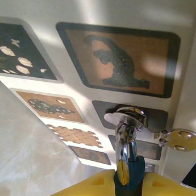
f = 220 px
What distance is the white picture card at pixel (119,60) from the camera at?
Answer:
I'd estimate 0.059 m.
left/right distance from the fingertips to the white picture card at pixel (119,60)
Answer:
Just about 0.003 m left.
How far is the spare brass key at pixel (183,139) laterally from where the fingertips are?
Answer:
0.020 m right, approximately.
